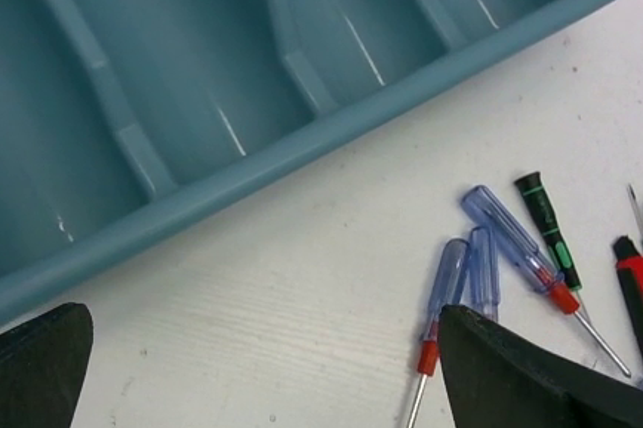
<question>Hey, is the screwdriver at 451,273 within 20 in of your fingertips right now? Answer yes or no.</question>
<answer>yes</answer>
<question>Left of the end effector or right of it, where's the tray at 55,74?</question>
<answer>left</answer>
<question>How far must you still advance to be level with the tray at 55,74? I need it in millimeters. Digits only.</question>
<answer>235</answer>
